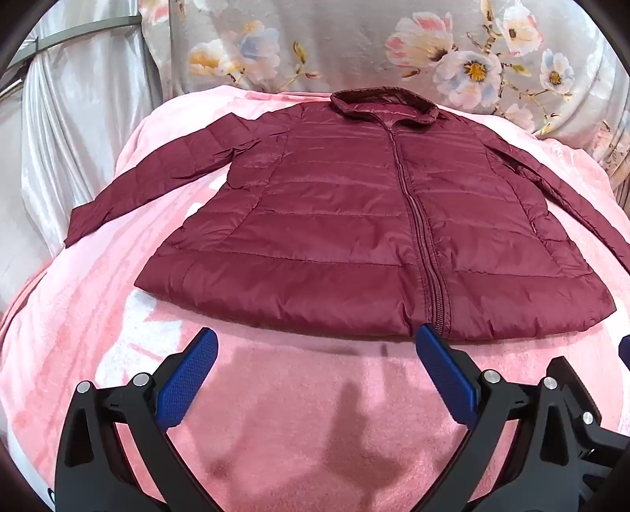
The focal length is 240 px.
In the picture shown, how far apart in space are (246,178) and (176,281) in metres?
0.19

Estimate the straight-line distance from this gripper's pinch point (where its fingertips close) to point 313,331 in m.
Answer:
0.05

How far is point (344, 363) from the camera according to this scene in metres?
0.16

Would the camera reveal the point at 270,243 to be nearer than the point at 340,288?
No

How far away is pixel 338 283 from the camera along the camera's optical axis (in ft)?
0.55

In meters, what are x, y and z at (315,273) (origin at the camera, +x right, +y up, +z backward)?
(0.000, -0.013, -0.178)

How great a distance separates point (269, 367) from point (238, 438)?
0.192ft

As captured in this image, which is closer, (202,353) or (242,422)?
(202,353)

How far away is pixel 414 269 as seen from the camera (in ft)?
0.56

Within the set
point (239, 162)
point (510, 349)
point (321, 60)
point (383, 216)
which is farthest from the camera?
point (321, 60)

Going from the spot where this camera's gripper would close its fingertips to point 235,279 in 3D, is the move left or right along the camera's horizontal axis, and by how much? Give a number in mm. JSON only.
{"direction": "left", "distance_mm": 60}

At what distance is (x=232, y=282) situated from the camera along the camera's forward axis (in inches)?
6.87

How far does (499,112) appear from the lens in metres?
0.49

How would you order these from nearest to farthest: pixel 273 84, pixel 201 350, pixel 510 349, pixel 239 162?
1. pixel 201 350
2. pixel 510 349
3. pixel 239 162
4. pixel 273 84

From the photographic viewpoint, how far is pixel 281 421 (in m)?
0.13

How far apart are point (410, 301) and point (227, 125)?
47.4 cm

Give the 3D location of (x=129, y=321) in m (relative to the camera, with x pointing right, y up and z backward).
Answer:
(-0.186, -0.065, -0.185)

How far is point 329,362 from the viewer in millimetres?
160

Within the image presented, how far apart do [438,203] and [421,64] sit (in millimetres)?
500

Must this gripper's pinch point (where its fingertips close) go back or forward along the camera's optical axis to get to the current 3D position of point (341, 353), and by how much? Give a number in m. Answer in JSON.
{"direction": "forward", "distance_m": 0.034}

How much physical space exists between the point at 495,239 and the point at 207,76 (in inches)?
31.10

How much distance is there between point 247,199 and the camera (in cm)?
27.6

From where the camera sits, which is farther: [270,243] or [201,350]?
[270,243]

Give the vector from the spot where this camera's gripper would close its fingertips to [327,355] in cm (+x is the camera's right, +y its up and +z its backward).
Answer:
(0.9, -3.7, -3.3)

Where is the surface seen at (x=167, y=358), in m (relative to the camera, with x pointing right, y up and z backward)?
(-0.057, -0.040, -0.075)

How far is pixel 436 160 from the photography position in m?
0.33

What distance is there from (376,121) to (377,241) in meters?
0.37
